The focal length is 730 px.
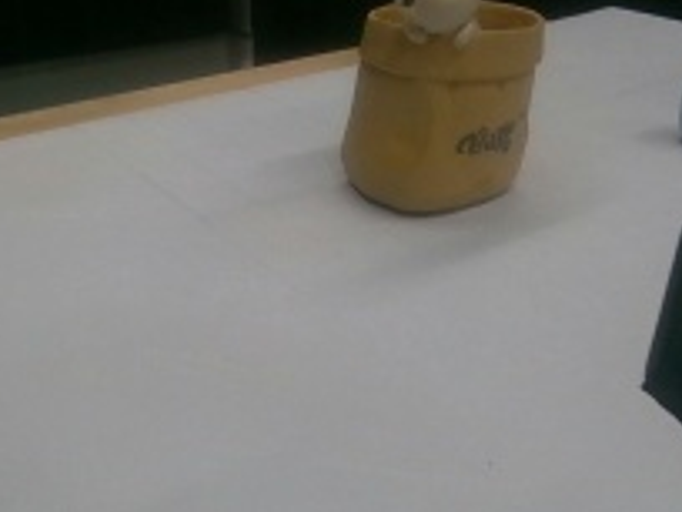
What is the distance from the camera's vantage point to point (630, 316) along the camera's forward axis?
1.229 feet

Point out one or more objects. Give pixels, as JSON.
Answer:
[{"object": "tan pouch-shaped cup", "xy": [442, 105]}]

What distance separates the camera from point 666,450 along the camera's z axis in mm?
293

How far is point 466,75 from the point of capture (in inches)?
16.20

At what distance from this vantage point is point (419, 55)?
1.335 feet

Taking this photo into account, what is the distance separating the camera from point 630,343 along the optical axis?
354mm

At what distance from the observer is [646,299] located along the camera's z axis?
0.388 m
